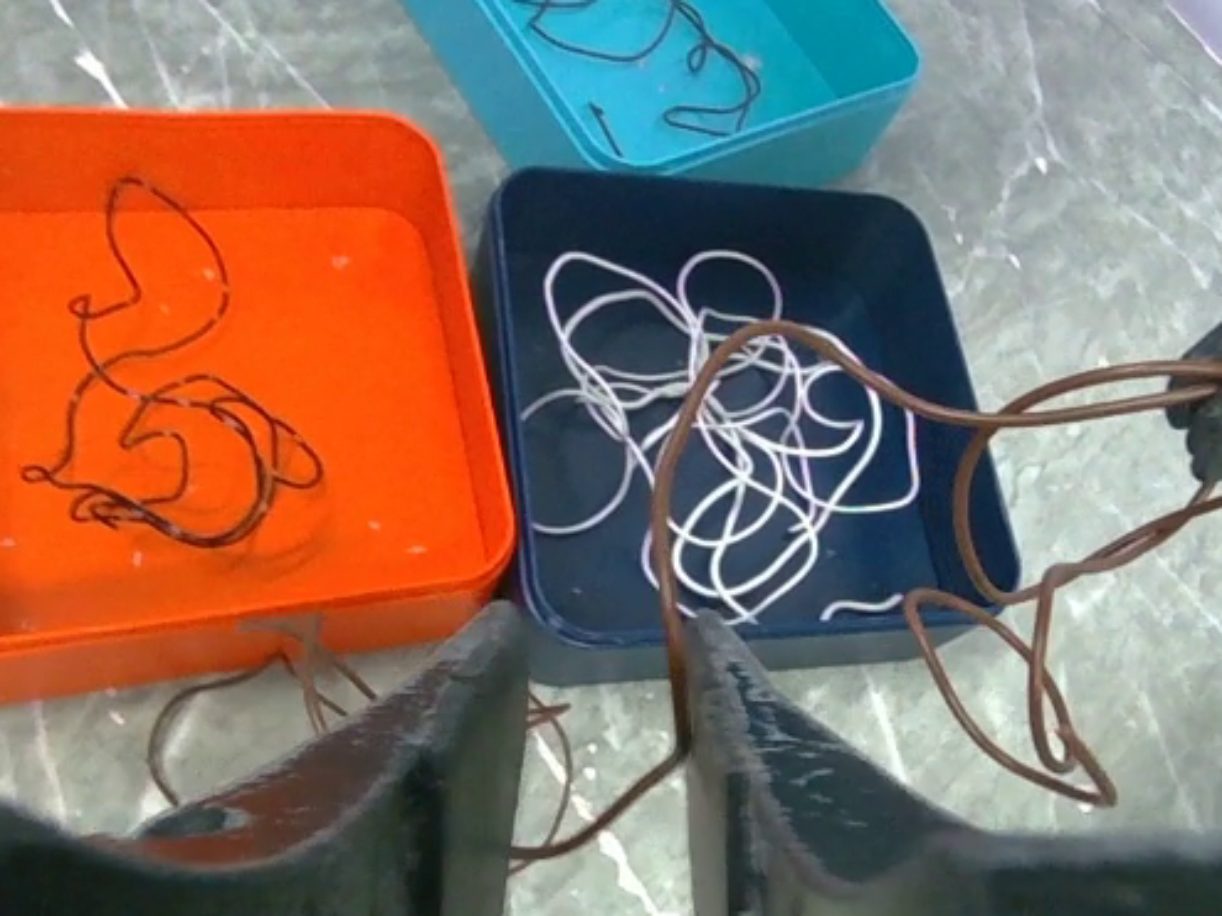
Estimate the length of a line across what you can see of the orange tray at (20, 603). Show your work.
Physical size ≈ 19.2 cm
Edge pixels: (177, 114), (177, 675)
Apparent size = 675 - 114 = 561 px
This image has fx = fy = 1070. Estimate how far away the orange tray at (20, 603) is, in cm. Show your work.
Depth = focal length * physical size / apparent size = 1070 * 19.2 / 561 = 36.6 cm
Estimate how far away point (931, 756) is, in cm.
41.3
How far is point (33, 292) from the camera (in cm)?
37.9
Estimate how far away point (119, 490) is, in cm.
36.1
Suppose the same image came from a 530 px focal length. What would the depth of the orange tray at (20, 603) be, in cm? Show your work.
Depth = focal length * physical size / apparent size = 530 * 19.2 / 561 = 18.1 cm
